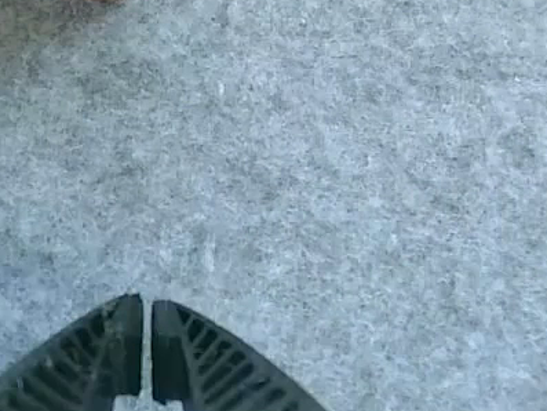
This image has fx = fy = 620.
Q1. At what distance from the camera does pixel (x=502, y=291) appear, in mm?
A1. 175 millimetres.

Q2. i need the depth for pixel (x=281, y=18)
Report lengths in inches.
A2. 7.5 inches.

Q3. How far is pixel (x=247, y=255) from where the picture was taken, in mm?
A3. 167 millimetres.

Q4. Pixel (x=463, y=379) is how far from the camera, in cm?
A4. 16.7 centimetres.

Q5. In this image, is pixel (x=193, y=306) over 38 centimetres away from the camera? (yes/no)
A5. No.

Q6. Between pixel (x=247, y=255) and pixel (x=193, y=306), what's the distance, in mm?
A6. 20 millimetres.

